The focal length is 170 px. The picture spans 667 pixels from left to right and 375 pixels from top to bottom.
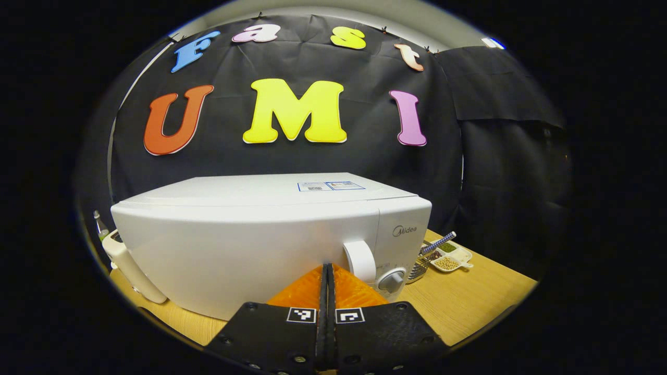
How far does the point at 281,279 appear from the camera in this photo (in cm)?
12.7

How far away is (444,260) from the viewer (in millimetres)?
336

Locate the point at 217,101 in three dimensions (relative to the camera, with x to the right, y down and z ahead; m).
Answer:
(-0.387, -0.340, 0.382)

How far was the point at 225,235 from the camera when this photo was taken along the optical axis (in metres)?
0.106

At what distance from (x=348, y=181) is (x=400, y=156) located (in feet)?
1.504

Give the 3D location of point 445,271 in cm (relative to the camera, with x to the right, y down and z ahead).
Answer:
(28.8, 23.5, 30.2)

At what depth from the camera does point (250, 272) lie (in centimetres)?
11.8

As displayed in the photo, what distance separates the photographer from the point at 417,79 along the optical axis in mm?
586

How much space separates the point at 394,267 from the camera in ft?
0.531

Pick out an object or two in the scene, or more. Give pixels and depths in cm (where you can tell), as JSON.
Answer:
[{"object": "bottle", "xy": [99, 221]}, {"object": "dial", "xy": [392, 280], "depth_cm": 15.9}, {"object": "white microwave", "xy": [260, 239], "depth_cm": 11.4}, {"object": "white toaster-like appliance", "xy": [134, 257]}, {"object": "round white handle", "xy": [359, 260], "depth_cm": 12.0}]

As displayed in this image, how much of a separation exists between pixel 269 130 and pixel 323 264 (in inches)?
19.13

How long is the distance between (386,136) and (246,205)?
596mm

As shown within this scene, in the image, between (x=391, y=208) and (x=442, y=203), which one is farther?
(x=442, y=203)

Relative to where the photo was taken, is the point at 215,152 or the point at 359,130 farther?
the point at 359,130

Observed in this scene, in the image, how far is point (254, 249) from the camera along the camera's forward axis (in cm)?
11.4

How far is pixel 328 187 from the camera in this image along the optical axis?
20.5 cm

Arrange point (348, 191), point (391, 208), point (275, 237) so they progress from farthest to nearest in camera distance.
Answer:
point (348, 191) → point (391, 208) → point (275, 237)

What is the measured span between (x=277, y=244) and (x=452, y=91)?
1168mm
